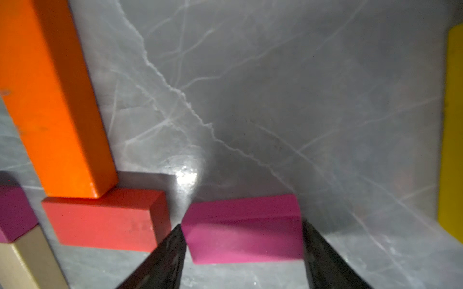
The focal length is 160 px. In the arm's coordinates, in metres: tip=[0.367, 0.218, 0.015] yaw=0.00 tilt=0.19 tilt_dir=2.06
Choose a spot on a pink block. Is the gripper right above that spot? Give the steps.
Pink block: pixel (240, 235)
Spot straight below the gripper: (237, 234)
Error right in the picture ≈ 0.002 m
Error up in the picture ≈ 0.010 m
Picture right, in the arm's axes = (cos(yaw), sin(yaw)) = (cos(0.00), sin(0.00)) = (1.000, 0.000)
Picture up, in the arm's axes = (-sin(yaw), cos(yaw)) = (0.000, 1.000)
Move = error right × picture right + error up × picture up = 0.002 × (1.000, 0.000) + 0.010 × (0.000, 1.000) = (0.002, 0.010) m
Goal = tip + move = (0.367, 0.218) + (0.002, 0.010) = (0.369, 0.228) m
Length of the move = √(0.002² + 0.010²) = 0.010 m
Lined up (within 0.02 m)? 0.010 < 0.02, so yes
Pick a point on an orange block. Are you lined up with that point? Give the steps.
Orange block: pixel (55, 100)
Spot straight below the gripper: (237, 234)
Error right in the picture ≈ -0.075 m
Error up in the picture ≈ 0.072 m
Picture right, in the arm's axes = (cos(yaw), sin(yaw)) = (cos(0.00), sin(0.00)) = (1.000, 0.000)
Picture up, in the arm's axes = (-sin(yaw), cos(yaw)) = (0.000, 1.000)
Move = error right × picture right + error up × picture up = -0.075 × (1.000, 0.000) + 0.072 × (0.000, 1.000) = (-0.075, 0.072) m
Goal = tip + move = (0.367, 0.218) + (-0.075, 0.072) = (0.292, 0.290) m
Length of the move = √((-0.075)² + 0.072²) = 0.104 m
Lined up (within 0.02 m)? 0.104 ≥ 0.02, so no
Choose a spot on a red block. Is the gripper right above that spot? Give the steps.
Red block: pixel (105, 222)
Spot straight below the gripper: (237, 234)
Error right in the picture ≈ -0.071 m
Error up in the picture ≈ 0.012 m
Picture right, in the arm's axes = (cos(yaw), sin(yaw)) = (cos(0.00), sin(0.00)) = (1.000, 0.000)
Picture up, in the arm's axes = (-sin(yaw), cos(yaw)) = (0.000, 1.000)
Move = error right × picture right + error up × picture up = -0.071 × (1.000, 0.000) + 0.012 × (0.000, 1.000) = (-0.071, 0.012) m
Goal = tip + move = (0.367, 0.218) + (-0.071, 0.012) = (0.296, 0.230) m
Length of the move = √((-0.071)² + 0.012²) = 0.072 m
Lined up (within 0.02 m)? 0.072 ≥ 0.02, so no
